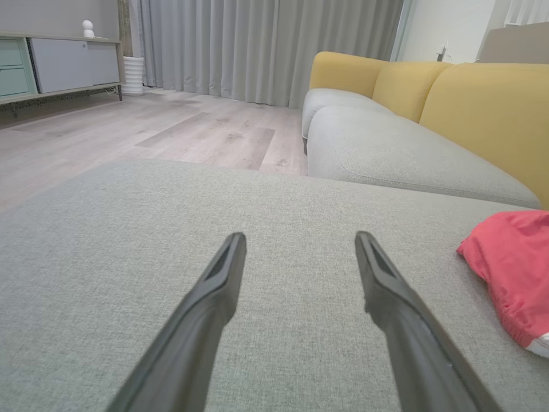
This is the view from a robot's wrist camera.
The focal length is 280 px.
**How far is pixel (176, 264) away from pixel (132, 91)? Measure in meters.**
around 3.3 metres

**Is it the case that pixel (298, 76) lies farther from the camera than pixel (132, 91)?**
yes

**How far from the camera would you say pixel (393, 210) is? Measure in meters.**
around 0.4 metres

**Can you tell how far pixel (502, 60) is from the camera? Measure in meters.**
around 1.4 metres

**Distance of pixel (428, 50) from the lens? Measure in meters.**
around 2.3 metres

